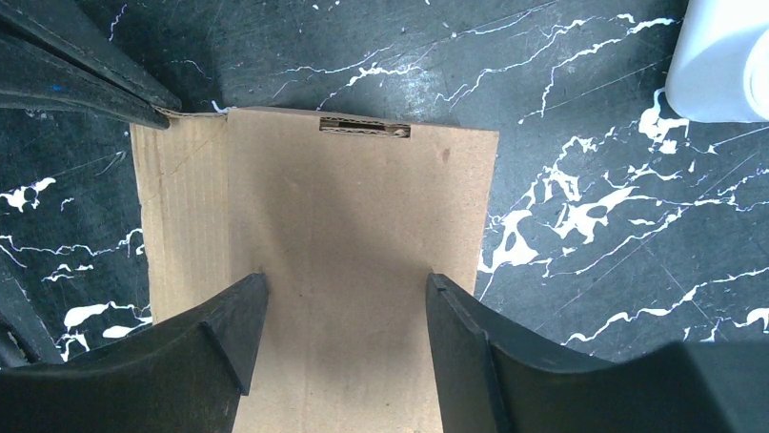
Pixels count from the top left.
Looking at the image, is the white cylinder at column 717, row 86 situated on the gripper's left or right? right
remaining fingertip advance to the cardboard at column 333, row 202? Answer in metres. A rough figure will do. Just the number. 0.02
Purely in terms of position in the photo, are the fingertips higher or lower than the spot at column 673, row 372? higher
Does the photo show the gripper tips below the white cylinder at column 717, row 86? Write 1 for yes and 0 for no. 1
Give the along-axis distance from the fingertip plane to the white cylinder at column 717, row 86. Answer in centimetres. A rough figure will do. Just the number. 5
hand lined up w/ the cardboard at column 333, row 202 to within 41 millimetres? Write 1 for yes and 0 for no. 1
